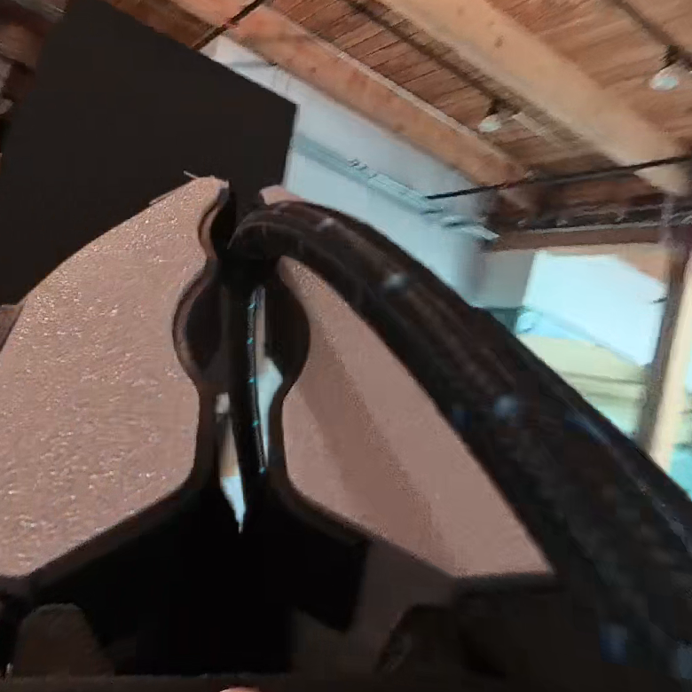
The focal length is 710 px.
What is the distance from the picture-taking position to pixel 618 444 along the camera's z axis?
8.2cm

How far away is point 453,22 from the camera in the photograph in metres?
3.793

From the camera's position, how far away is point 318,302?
95 millimetres

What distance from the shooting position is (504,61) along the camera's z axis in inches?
158.26

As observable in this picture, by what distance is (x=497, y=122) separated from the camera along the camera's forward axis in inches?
191.82

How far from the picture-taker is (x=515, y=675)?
0.208ft

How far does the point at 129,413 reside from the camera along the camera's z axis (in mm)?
79

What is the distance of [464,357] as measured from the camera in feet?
0.280
